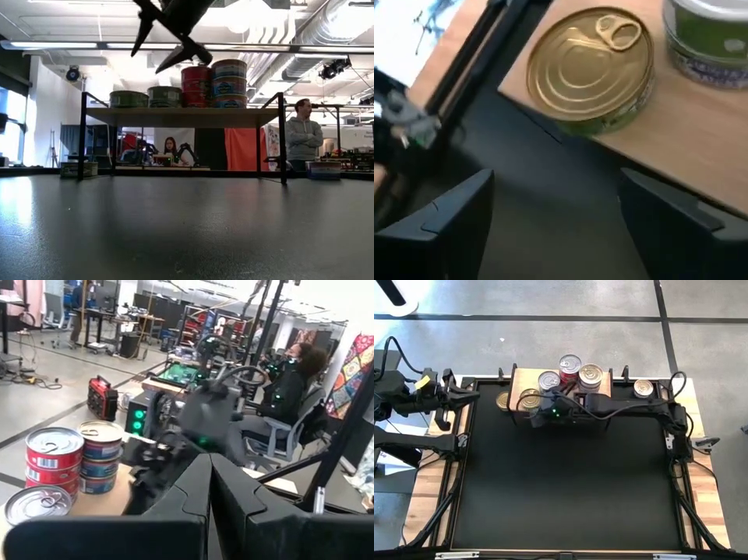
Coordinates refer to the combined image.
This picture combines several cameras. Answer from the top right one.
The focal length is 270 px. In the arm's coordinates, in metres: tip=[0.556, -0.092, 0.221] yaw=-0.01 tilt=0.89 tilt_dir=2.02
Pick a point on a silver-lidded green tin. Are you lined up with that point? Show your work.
Silver-lidded green tin: pixel (728, 36)
Going straight down, the gripper lands at: (642, 223)
Gap right in the picture ≈ 0.076 m
Gap up in the picture ≈ 0.062 m
Picture right, in the arm's axes = (cos(yaw), sin(yaw)) = (cos(-0.01), sin(-0.01)) = (1.000, -0.010)
Picture up, in the arm's axes = (-sin(yaw), cos(yaw)) = (0.010, 1.000)
Move = gap right × picture right + gap up × picture up = 0.076 × (1.000, -0.010) + 0.062 × (0.010, 1.000) = (0.077, 0.061) m
Target = tip + move = (0.556, -0.092) + (0.077, 0.061) = (0.633, -0.031) m
Distance to move = √(0.077² + 0.061²) = 0.098 m
Lined up (within 0.02 m)? 0.098 ≥ 0.02, so no
